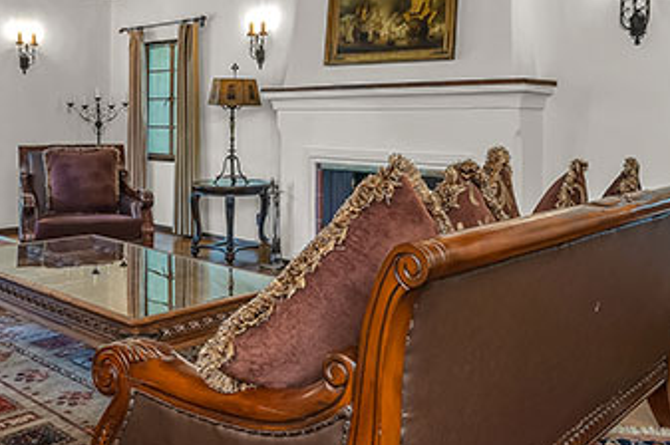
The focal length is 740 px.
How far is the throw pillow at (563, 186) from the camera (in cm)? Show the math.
Edge pixels: (583, 160), (538, 213)
Real size ≈ 21.6 cm
Size in the image = sqrt((583 - 538)^2 + (213 - 160)^2) = 70 px
Depth = focal length * real size / size in the image = 740 * 21.6 / 70 = 228.3 cm
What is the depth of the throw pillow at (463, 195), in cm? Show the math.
Edge pixels: (451, 164), (476, 227)
Real size ≈ 16.1 cm
Size in the image = sqrt((476 - 451)^2 + (227 - 164)^2) = 68 px
Depth = focal length * real size / size in the image = 740 * 16.1 / 68 = 175.2 cm
